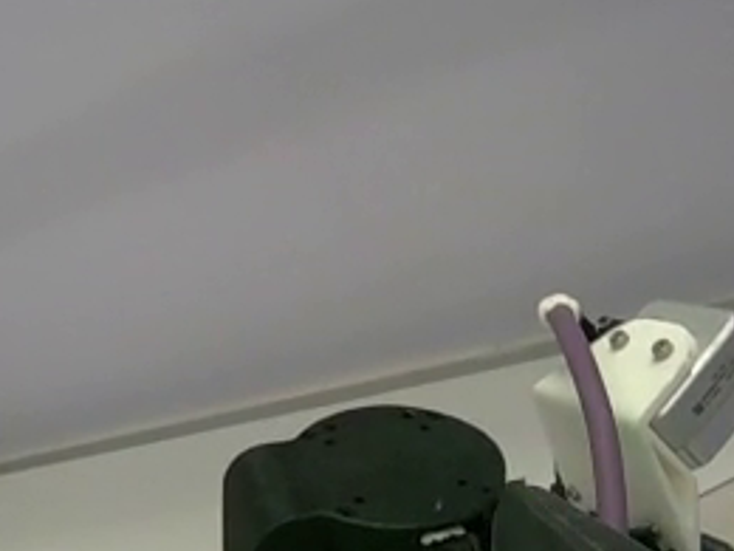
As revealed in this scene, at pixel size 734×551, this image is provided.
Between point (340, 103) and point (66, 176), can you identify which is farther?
point (66, 176)

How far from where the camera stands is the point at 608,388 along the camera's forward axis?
0.321m

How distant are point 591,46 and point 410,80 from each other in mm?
113

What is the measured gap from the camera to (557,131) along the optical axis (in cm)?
75.4

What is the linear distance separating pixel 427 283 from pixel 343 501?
1.926ft

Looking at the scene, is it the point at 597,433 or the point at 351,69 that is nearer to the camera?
the point at 597,433

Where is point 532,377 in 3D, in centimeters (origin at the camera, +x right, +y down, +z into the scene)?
(11.4, 7.3, 80.8)

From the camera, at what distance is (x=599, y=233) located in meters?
0.795

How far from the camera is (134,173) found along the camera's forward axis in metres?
0.836

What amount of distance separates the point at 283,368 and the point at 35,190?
0.818ft

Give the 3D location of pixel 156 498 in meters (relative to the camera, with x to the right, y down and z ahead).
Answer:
(-0.171, 0.182, 0.887)

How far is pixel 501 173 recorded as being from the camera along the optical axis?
30.71 inches

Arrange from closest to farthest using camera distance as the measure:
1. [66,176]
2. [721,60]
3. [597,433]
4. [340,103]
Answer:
[597,433], [721,60], [340,103], [66,176]

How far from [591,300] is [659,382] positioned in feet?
1.723

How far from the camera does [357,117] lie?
2.537 ft

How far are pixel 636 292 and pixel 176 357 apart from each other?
1.240 feet

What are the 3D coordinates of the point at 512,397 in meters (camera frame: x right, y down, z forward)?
(0.100, 0.086, 0.801)

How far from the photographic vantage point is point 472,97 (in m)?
0.748

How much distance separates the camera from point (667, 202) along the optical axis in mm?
770

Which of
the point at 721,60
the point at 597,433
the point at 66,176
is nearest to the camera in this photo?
the point at 597,433

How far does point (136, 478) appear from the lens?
922mm

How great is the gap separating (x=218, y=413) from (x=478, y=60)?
38.6 cm
